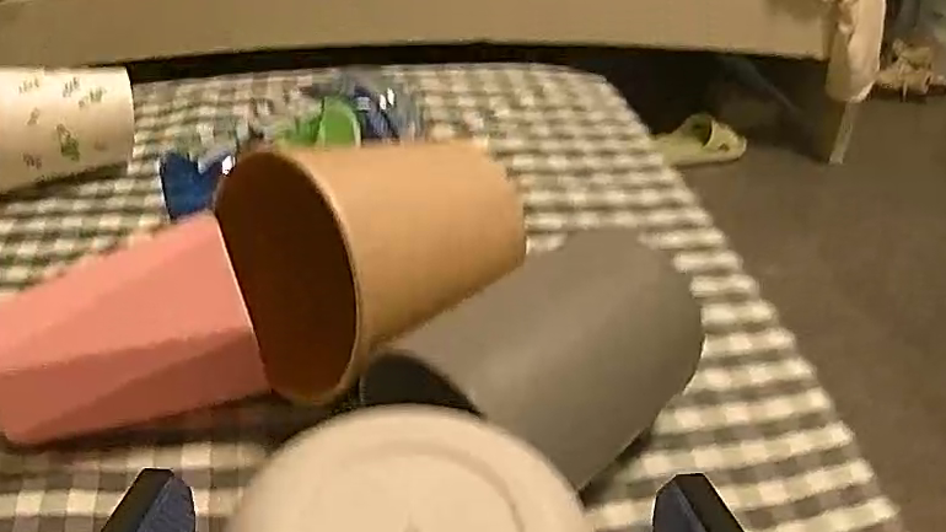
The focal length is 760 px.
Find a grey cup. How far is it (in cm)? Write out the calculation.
Location: (575, 345)
Endpoints: (490, 285), (604, 469)
Apparent size = √((604 - 490)² + (469 - 285)²) = 216 px
Physical size ≈ 6.6 cm
Depth = focal length × physical size / apparent size = 760 × 6.6 / 216 = 23.2 cm
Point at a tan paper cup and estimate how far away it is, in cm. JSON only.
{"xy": [350, 246], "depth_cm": 21.4}
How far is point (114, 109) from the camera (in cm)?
37.0
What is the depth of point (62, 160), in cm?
36.4
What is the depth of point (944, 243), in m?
1.283
